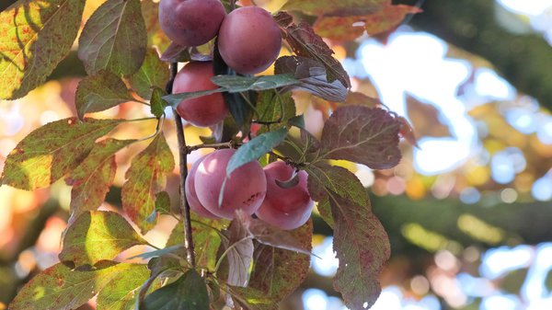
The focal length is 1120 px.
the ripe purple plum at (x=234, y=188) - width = 3.7 centimeters
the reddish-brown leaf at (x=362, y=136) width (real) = 2.9 centimeters
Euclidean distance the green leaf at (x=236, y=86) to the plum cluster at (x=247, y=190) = 5.6 centimeters
